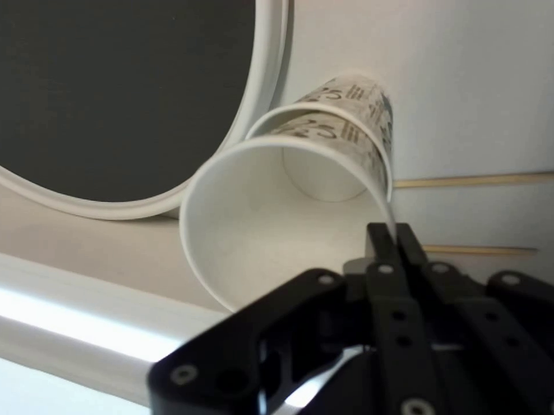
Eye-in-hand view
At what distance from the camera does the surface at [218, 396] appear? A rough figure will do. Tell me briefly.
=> It's 0.09 m away.
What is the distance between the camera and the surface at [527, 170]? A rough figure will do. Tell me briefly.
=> I'd say 0.30 m.
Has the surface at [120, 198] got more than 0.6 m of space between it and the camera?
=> nope
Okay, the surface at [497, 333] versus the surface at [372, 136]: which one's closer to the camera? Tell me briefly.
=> I'd say the surface at [497, 333].
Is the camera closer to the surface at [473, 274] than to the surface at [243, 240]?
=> nope
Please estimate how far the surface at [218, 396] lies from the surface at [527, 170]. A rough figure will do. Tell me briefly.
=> 0.30 m or so.
